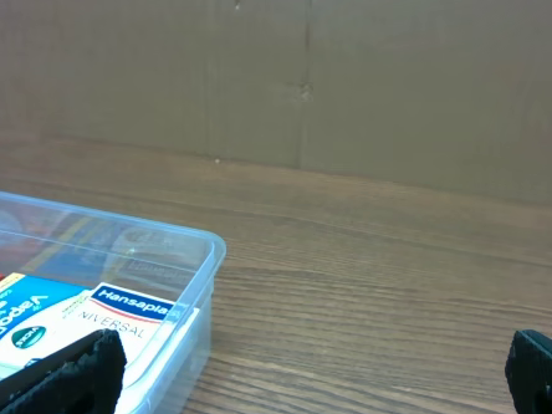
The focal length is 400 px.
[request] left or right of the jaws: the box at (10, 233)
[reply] left
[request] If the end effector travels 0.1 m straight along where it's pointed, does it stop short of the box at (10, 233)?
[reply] yep
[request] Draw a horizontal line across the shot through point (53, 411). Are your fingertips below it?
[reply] nope
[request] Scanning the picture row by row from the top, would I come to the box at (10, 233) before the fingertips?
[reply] yep
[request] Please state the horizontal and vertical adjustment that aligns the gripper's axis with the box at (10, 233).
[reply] left 0.237 m, down 0.080 m
